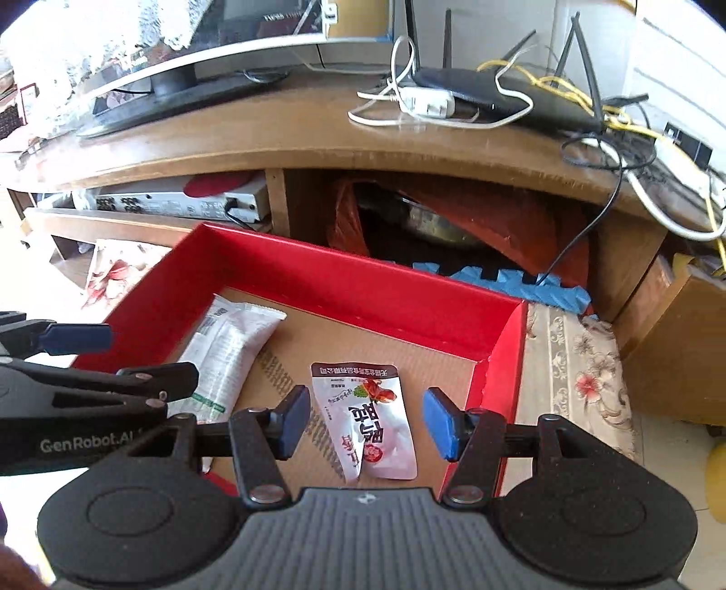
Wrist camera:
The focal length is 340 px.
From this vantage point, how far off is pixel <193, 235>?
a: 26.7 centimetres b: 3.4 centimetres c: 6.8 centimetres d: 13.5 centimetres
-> a
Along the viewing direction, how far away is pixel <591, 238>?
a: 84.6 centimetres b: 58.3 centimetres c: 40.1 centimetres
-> c
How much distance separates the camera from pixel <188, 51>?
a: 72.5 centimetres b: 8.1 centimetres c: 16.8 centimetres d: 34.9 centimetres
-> d
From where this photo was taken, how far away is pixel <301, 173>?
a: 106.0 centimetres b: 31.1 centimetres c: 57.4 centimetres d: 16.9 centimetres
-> b
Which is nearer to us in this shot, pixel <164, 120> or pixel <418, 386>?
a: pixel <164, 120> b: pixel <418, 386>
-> b
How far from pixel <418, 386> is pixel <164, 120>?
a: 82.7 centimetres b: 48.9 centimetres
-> b
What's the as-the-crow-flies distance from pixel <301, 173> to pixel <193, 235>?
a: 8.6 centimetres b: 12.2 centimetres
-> b
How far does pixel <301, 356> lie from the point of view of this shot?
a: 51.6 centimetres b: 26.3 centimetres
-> b
